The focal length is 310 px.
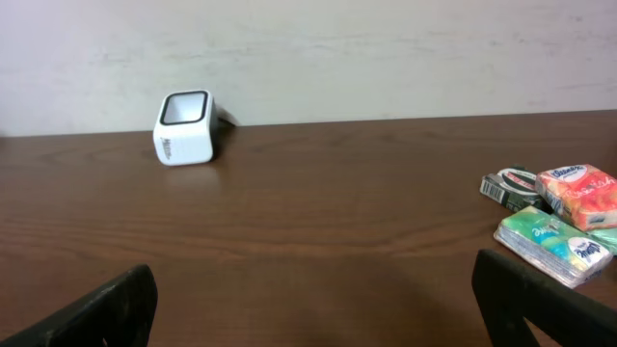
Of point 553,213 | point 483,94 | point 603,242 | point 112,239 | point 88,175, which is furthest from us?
point 483,94

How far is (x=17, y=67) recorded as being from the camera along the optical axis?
1.936 ft

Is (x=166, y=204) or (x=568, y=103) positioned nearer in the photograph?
(x=166, y=204)

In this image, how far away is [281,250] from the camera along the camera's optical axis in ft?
1.097

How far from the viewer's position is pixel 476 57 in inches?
21.04

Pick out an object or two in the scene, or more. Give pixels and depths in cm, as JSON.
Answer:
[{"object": "green-and-teal pack", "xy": [552, 240], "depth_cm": 27.6}, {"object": "small dark carton", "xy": [510, 185], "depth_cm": 36.2}, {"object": "orange-red wrapped pack", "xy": [578, 196], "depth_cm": 29.8}]

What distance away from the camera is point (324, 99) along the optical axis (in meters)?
0.589

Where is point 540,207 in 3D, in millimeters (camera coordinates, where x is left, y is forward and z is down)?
(-250, 331, 38)

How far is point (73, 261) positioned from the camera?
341 millimetres

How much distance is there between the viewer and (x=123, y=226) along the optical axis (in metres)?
0.385

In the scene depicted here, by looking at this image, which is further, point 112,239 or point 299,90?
point 299,90

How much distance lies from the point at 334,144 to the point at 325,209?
0.576ft

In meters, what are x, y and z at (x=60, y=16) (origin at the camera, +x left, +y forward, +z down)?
(0.425, 0.536, -0.269)

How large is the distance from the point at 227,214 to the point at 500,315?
347 mm

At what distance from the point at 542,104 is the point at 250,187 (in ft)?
1.809

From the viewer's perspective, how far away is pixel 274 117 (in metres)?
0.613

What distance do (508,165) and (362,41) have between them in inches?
11.83

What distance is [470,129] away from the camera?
0.546m
